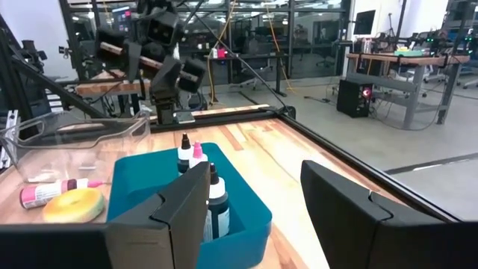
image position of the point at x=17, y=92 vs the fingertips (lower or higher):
higher
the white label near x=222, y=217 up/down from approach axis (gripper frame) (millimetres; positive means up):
-148
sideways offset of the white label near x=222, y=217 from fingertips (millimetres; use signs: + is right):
-29
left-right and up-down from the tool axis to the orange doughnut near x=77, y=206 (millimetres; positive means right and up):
(-258, -181)
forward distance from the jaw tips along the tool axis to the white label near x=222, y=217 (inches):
5.8
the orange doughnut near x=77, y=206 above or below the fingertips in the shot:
below
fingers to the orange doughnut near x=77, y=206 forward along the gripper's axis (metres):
0.208
